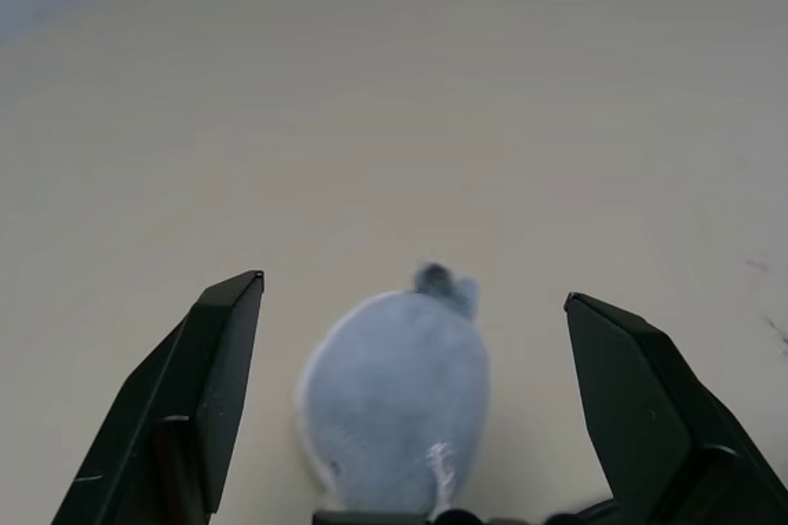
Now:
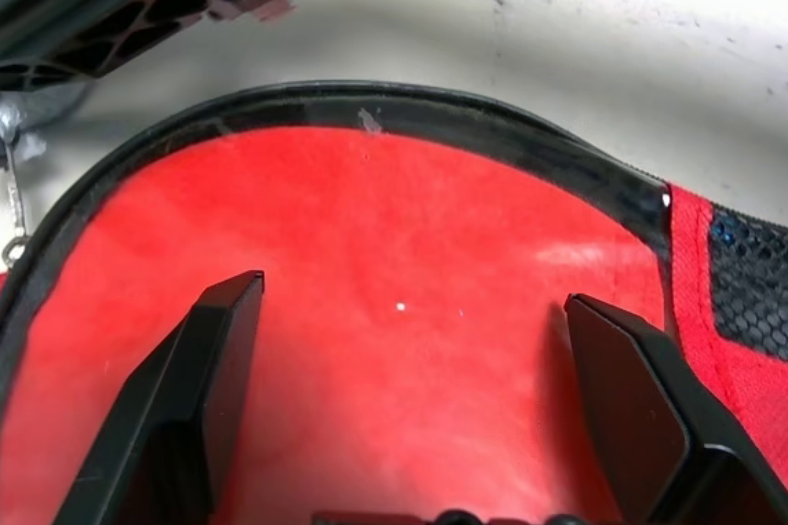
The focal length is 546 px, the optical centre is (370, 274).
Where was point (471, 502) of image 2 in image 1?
out of view
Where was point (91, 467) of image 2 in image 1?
on the gripper
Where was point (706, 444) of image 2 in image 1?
on the gripper
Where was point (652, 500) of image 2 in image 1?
on the gripper
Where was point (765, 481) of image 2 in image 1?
on the gripper
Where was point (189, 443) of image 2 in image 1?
on the gripper
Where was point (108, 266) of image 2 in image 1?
out of view
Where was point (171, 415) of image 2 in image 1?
on the gripper
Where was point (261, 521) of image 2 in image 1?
out of view
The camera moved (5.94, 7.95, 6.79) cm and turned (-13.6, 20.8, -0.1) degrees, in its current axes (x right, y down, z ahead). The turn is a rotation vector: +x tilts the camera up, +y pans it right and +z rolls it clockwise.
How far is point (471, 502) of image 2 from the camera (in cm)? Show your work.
Match in image 1: out of view, so can't triangulate
Estimated depth ~ 12.6 cm
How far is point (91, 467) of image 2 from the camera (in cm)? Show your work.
Match in image 1: it moves with the camera, so can't triangulate
Estimated depth ~ 7.0 cm
